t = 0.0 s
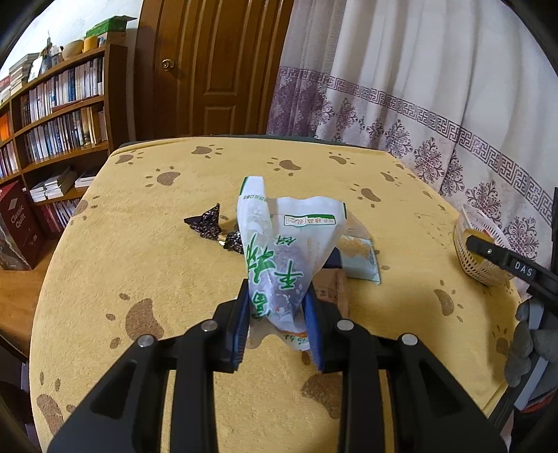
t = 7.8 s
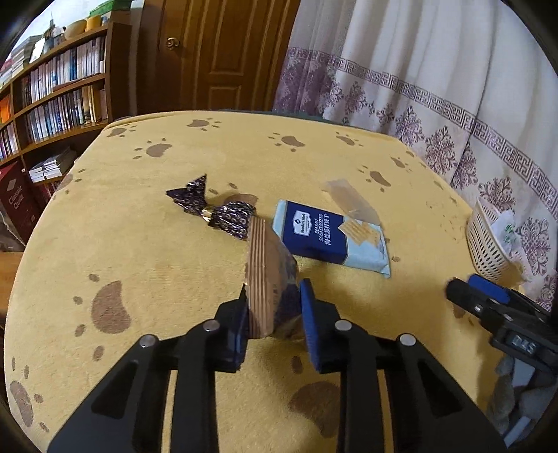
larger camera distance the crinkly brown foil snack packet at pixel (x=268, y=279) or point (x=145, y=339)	the crinkly brown foil snack packet at pixel (x=268, y=279)
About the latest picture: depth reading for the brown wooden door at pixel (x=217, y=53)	80 centimetres
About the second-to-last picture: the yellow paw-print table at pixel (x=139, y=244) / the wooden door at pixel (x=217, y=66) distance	113 centimetres
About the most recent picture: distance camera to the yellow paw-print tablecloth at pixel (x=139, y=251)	16 centimetres
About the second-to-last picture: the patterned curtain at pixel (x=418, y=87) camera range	43 centimetres
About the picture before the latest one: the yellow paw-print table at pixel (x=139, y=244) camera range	21 centimetres
